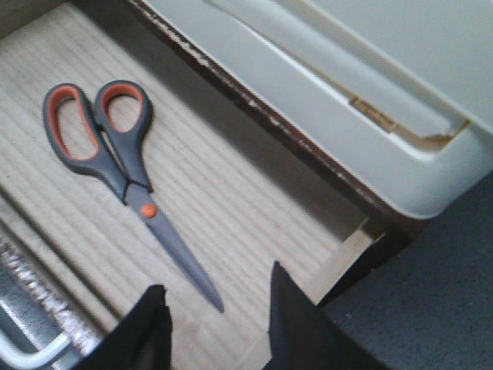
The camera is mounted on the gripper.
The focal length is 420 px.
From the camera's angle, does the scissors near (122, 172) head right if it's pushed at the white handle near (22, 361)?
no

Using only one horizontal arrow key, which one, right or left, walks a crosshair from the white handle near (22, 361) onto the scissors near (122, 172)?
right

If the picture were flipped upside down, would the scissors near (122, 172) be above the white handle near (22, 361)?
no

